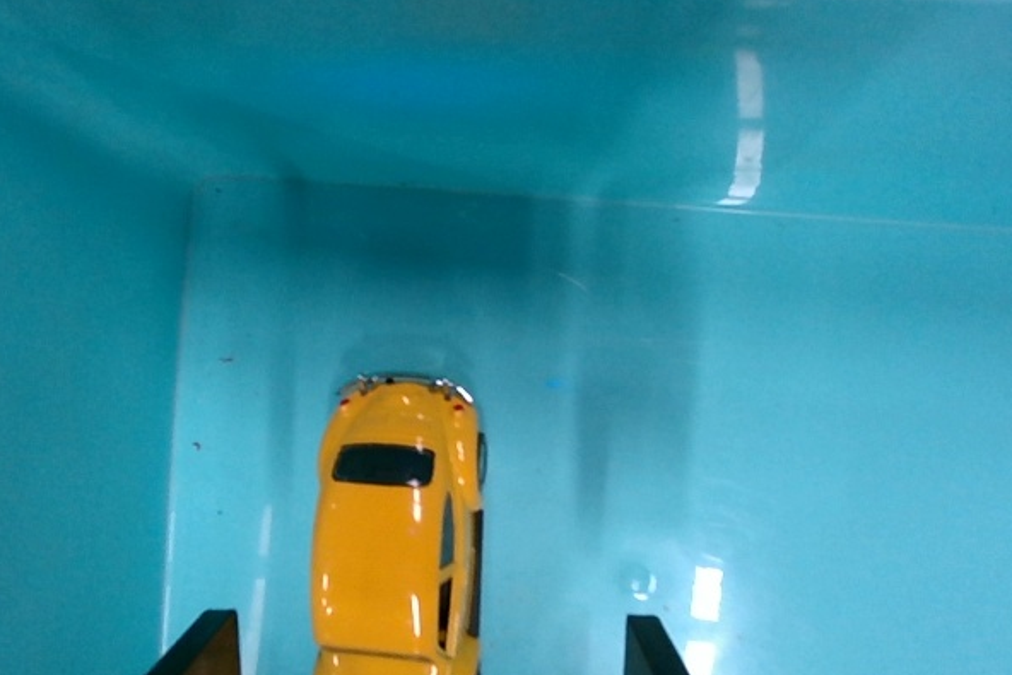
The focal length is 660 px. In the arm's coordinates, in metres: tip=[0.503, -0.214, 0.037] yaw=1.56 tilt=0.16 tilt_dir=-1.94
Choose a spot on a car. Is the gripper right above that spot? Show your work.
Car: at (399, 566)
Spot straight below the gripper: (438, 628)
Gap right in the image ≈ -0.009 m
Gap up in the image ≈ 0.016 m
Image right, in the arm's axes = (cos(yaw), sin(yaw)) = (cos(1.56), sin(1.56)) = (0.011, 1.000)
Image up, in the arm's axes = (-sin(yaw), cos(yaw)) = (-1.000, 0.011)
Move = gap right × image right + gap up × image up = -0.009 × (0.011, 1.000) + 0.016 × (-1.000, 0.011) = (-0.016, -0.009) m
New position = tip + move = (0.503, -0.214) + (-0.016, -0.009) = (0.487, -0.223) m
Distance to move = √((-0.016)² + (-0.009)²) = 0.018 m
Lined up (within 0.02 m)? 0.018 < 0.02, so yes
